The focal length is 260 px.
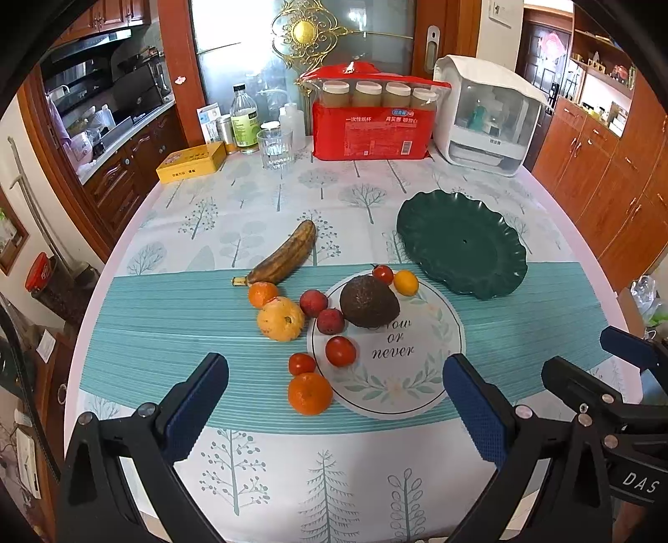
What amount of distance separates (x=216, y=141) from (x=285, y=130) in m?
0.223

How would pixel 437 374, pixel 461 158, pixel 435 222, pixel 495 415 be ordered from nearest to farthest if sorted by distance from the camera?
pixel 495 415 → pixel 437 374 → pixel 435 222 → pixel 461 158

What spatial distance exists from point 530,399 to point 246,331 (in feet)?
1.299

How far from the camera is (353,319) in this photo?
289 mm

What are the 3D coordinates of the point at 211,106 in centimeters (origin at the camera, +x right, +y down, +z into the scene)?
(-35.0, -50.8, 55.0)

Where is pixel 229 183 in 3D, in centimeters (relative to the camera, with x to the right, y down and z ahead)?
(-23.6, -22.7, 52.2)

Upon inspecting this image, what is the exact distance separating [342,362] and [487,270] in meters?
0.275

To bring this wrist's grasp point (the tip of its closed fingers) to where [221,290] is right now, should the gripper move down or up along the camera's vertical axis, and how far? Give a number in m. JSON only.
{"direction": "up", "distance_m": 0.024}

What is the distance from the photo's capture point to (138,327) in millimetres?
312

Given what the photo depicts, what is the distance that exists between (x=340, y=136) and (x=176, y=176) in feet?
1.430

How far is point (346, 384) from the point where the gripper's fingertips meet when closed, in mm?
167

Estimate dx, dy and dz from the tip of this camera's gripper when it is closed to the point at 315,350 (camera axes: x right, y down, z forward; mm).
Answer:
(-21, 46, 170)

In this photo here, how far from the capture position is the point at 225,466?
214 mm

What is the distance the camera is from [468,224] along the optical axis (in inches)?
16.55

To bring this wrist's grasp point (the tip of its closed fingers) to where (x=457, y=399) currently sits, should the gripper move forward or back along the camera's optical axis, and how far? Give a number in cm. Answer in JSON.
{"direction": "back", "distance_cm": 3.9}

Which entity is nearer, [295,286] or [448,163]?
[295,286]

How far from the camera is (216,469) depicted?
0.692ft

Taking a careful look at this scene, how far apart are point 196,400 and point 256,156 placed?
65.8 cm

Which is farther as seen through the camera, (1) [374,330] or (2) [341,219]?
(2) [341,219]

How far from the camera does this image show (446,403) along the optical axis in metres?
0.257

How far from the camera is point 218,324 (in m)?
0.320

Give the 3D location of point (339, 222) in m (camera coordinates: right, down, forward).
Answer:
(0.011, -0.103, 0.431)

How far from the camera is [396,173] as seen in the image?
1.744 feet

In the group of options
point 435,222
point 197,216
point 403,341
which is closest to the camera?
point 403,341

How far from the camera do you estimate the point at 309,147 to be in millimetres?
612

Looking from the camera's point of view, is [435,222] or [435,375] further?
[435,222]

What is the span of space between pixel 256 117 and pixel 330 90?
0.804ft
